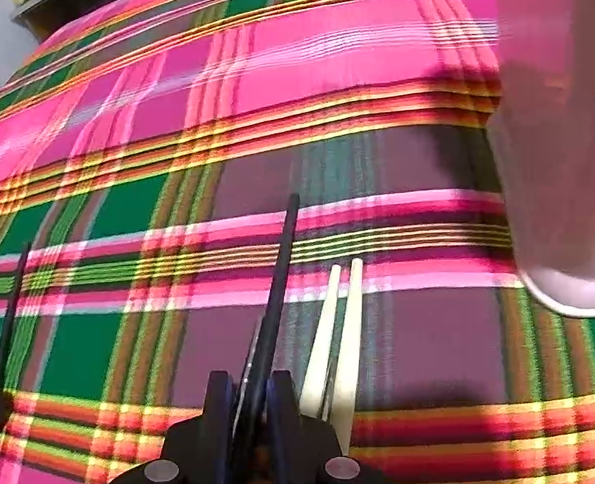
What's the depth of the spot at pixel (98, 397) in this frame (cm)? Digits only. 13.9
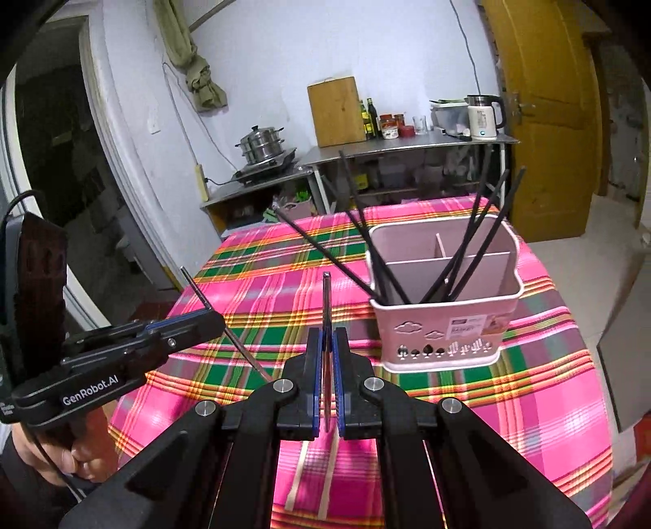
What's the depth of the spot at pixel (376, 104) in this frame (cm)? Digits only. 128.8
